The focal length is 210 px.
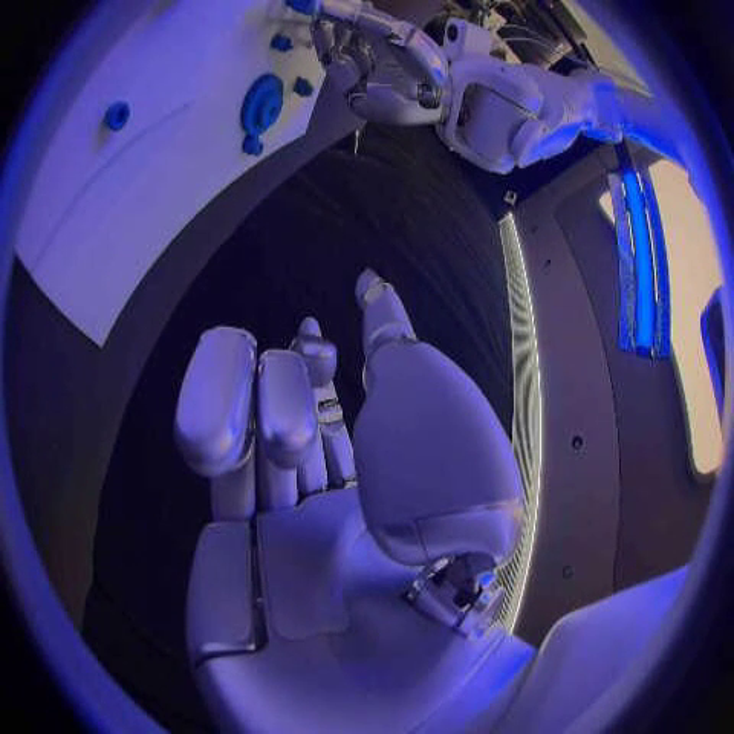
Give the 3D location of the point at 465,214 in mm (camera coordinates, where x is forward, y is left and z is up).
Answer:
(1491, -924, 1086)

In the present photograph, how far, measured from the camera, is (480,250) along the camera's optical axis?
1489mm

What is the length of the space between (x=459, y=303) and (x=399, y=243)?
468 mm

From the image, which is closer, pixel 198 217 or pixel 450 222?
pixel 198 217

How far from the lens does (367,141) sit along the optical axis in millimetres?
1008

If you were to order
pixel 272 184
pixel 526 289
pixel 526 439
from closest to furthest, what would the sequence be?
pixel 272 184, pixel 526 439, pixel 526 289

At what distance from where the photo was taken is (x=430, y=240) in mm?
1093

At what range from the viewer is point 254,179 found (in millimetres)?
244

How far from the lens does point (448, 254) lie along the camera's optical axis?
1170mm

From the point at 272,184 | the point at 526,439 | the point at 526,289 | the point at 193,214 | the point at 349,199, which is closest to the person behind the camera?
the point at 193,214

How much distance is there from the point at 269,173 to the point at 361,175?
85.1 cm

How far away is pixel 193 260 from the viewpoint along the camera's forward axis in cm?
21.1

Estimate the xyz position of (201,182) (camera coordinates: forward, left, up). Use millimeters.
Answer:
(139, 164, 152)

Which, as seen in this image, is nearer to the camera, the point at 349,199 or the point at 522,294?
the point at 349,199

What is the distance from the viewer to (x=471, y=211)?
62.86 inches

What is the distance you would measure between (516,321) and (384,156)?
151.0 centimetres

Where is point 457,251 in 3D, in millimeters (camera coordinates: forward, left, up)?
(1246, -670, 646)

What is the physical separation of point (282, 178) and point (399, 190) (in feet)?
3.231

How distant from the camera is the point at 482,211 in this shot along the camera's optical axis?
179.4 cm

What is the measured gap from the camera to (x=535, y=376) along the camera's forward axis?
1.238 metres

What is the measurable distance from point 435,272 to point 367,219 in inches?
17.37

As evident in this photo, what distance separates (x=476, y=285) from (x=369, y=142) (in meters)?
1.062

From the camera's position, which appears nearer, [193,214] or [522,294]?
[193,214]
